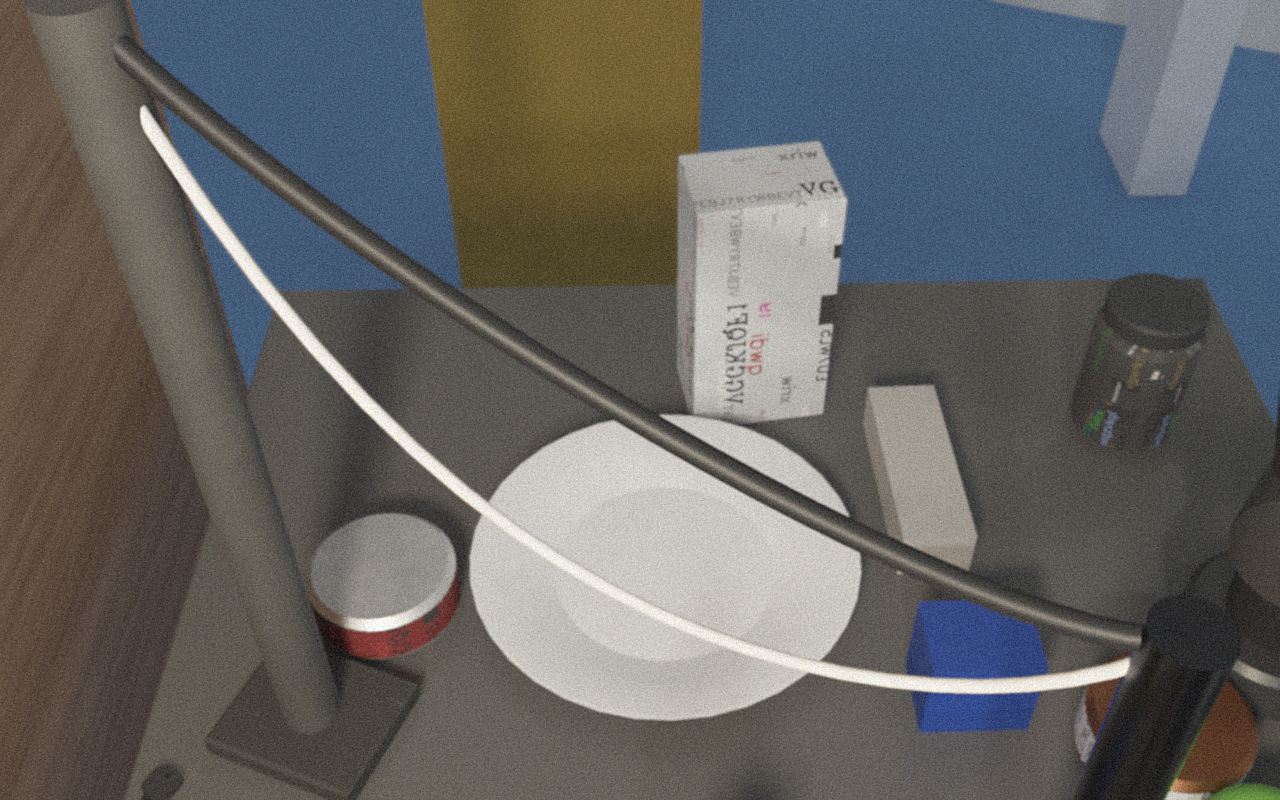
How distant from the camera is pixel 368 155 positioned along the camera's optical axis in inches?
110.22

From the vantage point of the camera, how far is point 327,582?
742mm

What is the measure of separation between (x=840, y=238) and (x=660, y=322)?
205mm

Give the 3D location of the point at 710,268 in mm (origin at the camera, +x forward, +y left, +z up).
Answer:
(781, -42, 78)

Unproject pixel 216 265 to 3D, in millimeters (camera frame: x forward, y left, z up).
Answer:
(2534, 813, 258)

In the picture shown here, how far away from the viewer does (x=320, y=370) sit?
921 mm

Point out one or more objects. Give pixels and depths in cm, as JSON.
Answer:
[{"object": "can", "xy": [383, 585], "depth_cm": 74.0}, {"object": "plate", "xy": [665, 562], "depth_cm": 78.8}]

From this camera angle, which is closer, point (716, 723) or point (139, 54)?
point (139, 54)

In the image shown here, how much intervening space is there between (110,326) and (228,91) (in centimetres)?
237.2

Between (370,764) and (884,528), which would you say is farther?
(884,528)

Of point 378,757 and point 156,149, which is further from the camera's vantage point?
point 378,757

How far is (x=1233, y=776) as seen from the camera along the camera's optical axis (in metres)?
0.65

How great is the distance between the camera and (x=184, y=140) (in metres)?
2.85

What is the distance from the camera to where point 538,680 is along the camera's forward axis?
0.71 m

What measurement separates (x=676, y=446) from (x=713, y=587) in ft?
1.13

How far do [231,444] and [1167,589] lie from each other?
53.7cm

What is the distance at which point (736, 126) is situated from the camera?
285.9cm

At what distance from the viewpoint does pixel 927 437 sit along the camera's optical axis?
82.1cm
